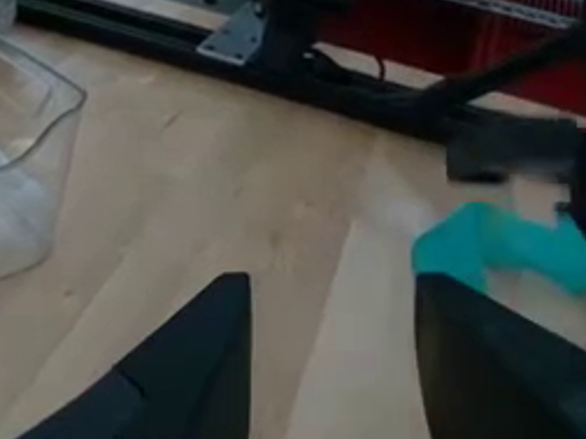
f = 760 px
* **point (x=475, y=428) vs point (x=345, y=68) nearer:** point (x=475, y=428)
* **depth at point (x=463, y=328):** 87 mm
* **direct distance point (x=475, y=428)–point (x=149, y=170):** 513 mm
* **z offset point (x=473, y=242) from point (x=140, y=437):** 481 mm
